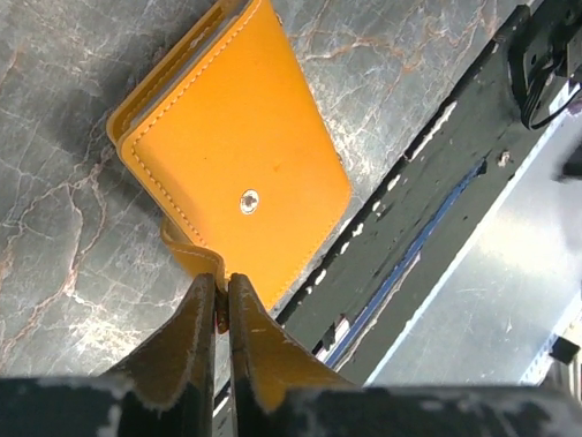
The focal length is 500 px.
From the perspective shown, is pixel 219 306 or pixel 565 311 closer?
pixel 219 306

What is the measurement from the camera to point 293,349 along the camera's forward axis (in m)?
0.09

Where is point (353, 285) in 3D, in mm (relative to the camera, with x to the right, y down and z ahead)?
(35, 39, 295)

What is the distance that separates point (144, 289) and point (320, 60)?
0.12 metres

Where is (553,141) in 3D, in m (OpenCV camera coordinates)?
(0.204, -0.061, 0.419)

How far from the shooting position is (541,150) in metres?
0.41

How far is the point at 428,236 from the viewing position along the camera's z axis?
0.33 m

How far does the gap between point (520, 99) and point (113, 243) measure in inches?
11.30

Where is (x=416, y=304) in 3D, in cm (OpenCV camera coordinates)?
(8.5, 6.0, 35.7)

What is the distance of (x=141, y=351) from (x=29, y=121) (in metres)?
0.09

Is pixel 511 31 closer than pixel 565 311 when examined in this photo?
Yes

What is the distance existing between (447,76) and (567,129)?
0.661ft

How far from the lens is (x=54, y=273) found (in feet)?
0.52

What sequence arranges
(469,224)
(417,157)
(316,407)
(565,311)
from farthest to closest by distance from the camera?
(565,311)
(469,224)
(417,157)
(316,407)

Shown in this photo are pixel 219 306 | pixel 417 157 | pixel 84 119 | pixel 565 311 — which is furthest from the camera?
pixel 565 311

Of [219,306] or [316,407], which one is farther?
[219,306]

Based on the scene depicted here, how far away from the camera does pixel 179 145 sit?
0.15 meters

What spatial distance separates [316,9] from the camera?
0.20 metres

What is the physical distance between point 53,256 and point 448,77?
225 millimetres

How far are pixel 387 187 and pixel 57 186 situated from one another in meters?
0.18

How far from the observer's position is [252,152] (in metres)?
0.17

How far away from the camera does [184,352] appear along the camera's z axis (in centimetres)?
8.5

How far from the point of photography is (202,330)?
96 mm
